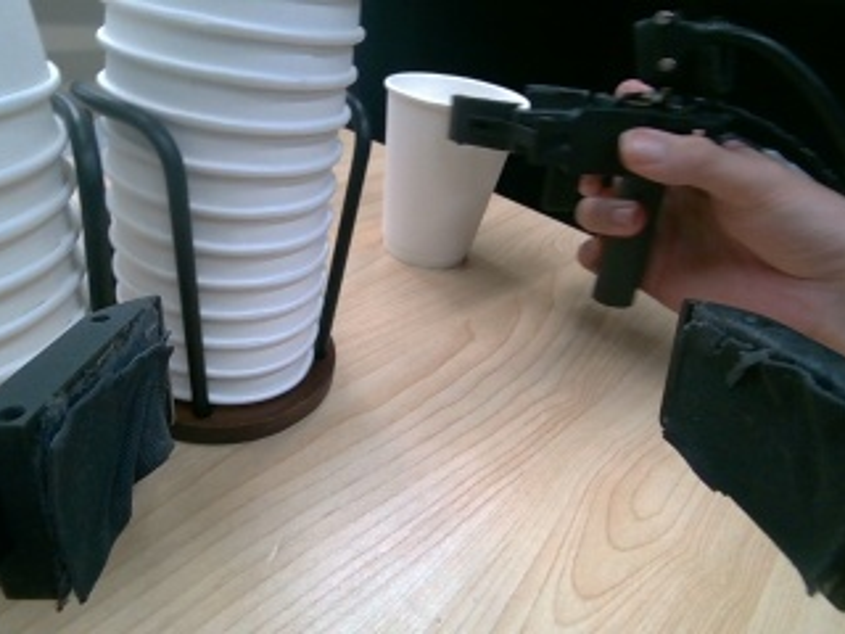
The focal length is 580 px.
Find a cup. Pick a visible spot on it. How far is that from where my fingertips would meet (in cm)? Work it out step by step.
Where the fingertips would meet: at (407, 355), depth: about 11.4 cm
Cup: at (442, 175), depth: about 34.7 cm
Ahead = object depth - fingertip depth = 34.7 - 11.4 = 23.3 cm
Right of the fingertips: about 4.1 cm
Down from the fingertips: about -9.3 cm
Total distance = sqrt(ahead^2 + right^2 + down^2) = sqrt(23.3^2 + 4.1^2 + (-9.3)^2) = 25.4 cm
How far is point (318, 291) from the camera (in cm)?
23.8
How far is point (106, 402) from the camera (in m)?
0.077
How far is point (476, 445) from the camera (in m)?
0.255
